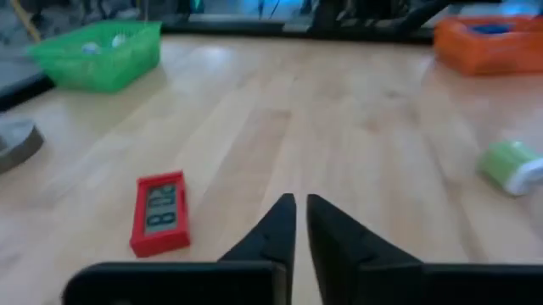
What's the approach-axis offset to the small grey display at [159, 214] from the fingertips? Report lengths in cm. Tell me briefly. Around 6.3 cm forward.
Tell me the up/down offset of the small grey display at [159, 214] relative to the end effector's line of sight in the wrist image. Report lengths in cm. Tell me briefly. That's 4.5 cm down, gripper frame.
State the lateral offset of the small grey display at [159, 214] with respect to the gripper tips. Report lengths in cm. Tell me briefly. Just about 8.7 cm left.
